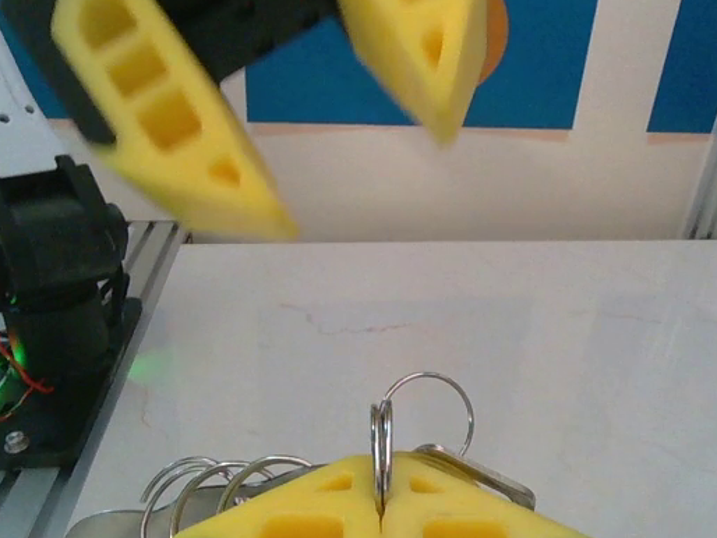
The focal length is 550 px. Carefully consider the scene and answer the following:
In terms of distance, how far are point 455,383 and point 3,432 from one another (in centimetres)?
30.3

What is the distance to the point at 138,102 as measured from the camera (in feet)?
0.352

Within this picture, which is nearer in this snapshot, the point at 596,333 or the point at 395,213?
the point at 596,333

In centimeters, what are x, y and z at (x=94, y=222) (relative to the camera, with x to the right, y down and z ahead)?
(-16.8, -2.9, 35.2)

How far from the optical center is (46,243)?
1.091ft

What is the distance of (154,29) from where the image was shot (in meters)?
0.107

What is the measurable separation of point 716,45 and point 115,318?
75.8 cm

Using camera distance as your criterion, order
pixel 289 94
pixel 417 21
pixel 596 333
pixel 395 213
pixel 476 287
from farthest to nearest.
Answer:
1. pixel 395 213
2. pixel 289 94
3. pixel 476 287
4. pixel 596 333
5. pixel 417 21

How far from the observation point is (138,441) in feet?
1.157

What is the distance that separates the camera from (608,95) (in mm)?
692

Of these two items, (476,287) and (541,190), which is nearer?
(476,287)

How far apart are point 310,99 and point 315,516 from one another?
2.041 ft

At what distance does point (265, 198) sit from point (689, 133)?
0.795m

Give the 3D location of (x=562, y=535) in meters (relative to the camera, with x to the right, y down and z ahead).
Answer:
(0.025, 0.032, 0.064)

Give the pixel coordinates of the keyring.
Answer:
(424, 377)

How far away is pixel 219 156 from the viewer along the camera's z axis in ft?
0.347

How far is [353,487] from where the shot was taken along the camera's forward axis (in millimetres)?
79

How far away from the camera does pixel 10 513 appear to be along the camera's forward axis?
0.990 feet
